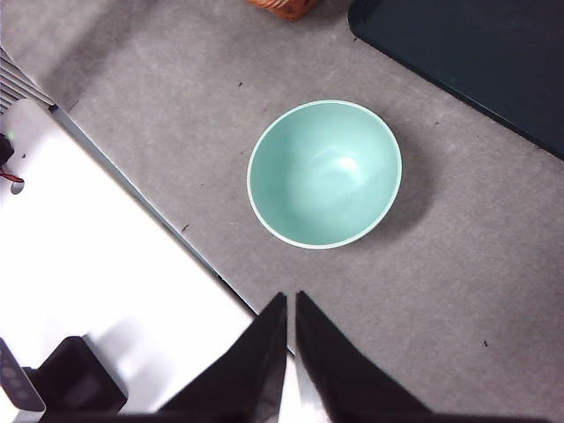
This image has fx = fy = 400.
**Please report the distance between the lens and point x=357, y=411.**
about 0.066 metres

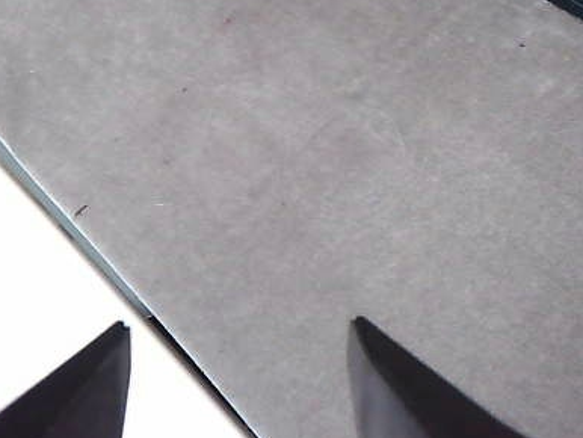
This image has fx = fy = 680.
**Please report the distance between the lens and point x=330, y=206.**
about 0.345 metres

